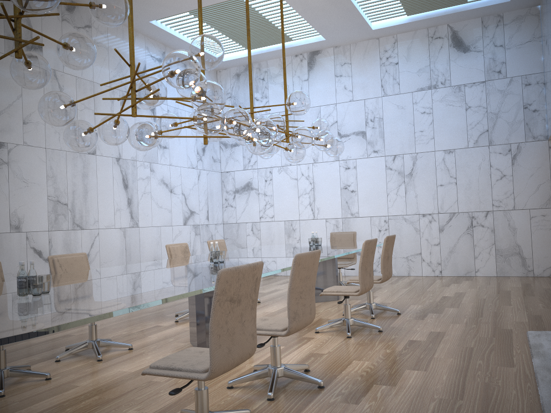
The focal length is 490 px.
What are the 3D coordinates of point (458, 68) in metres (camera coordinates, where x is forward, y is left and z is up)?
(9.64, -3.59, 2.71)

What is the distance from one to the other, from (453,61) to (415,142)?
1.73m

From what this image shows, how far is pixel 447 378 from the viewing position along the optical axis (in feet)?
12.0

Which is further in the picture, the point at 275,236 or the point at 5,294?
the point at 275,236

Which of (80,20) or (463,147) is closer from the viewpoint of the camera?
(80,20)

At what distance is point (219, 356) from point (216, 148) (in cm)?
959

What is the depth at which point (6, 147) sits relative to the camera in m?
6.85

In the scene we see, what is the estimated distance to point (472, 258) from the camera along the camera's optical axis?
950 cm

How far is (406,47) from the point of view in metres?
10.1

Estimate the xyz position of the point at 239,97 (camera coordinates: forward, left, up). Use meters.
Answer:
(11.75, 0.86, 2.60)

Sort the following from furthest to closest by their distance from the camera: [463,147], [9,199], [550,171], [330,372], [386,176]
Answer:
[386,176], [463,147], [550,171], [9,199], [330,372]

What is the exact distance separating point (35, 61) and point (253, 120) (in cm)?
278

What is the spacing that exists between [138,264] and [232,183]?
6582mm

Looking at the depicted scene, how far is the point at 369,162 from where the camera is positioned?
10.4 m

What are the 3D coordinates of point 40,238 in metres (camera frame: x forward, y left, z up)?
(7.25, 3.46, -0.48)

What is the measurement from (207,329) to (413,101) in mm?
7128

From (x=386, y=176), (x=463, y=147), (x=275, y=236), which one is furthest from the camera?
(x=275, y=236)

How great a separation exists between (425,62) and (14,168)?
7.70 metres

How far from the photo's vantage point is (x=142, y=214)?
9288mm

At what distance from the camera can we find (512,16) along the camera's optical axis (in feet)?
30.3

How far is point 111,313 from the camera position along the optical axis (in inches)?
90.4

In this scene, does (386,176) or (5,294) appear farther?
(386,176)

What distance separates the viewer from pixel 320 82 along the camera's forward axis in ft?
35.7
